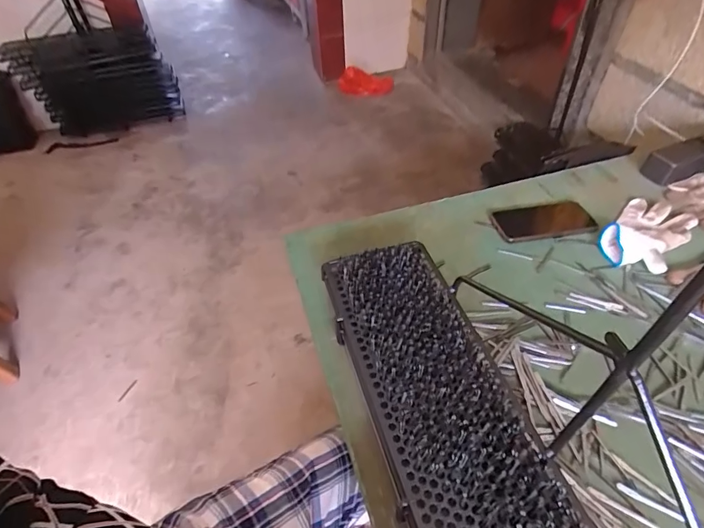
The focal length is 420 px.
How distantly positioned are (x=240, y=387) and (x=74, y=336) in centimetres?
68.9

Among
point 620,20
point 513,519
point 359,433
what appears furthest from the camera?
point 620,20

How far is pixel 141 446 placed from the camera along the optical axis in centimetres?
109.0

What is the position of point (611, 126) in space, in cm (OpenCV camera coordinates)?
(82.7, -43.7, 133.6)

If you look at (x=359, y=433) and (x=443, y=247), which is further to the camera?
(x=443, y=247)

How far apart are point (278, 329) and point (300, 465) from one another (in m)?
0.809

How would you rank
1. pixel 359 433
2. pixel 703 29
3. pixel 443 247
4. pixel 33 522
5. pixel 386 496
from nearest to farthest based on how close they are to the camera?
1. pixel 33 522
2. pixel 386 496
3. pixel 359 433
4. pixel 443 247
5. pixel 703 29

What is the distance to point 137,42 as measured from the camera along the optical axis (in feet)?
6.828

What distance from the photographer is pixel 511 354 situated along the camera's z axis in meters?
0.540

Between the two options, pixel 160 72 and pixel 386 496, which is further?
pixel 160 72

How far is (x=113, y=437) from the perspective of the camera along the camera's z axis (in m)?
1.098

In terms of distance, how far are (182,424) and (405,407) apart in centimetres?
92.4

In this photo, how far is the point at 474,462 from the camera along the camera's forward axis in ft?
1.247

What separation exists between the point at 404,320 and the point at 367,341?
0.160 feet

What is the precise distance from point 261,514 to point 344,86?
2275mm

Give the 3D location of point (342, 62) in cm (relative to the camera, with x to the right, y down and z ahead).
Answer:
(-5.9, -127.5, 265.2)

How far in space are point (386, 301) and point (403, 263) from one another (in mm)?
66

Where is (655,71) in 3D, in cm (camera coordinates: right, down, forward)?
(84.3, -53.6, 116.5)

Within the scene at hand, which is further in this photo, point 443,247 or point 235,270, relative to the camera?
point 235,270

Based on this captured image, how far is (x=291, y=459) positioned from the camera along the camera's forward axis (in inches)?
21.77

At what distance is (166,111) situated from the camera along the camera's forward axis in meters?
2.379

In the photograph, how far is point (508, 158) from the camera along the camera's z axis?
1.598 meters

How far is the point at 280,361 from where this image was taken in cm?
125.9
